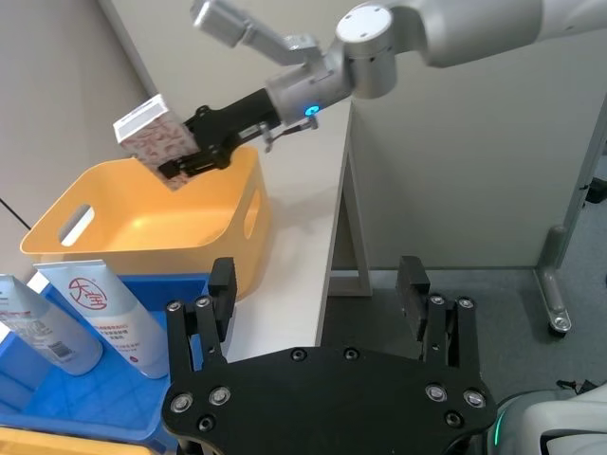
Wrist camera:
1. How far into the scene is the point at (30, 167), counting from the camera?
66.5 centimeters.
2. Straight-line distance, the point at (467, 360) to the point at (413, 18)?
38.7 centimeters.
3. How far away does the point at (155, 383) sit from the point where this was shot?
43.2 centimeters.
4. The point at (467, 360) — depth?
13.0 centimeters.
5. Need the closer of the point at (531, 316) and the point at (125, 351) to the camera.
The point at (125, 351).
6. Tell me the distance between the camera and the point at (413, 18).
39.7 centimeters.
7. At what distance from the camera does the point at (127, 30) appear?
78.8 centimeters.
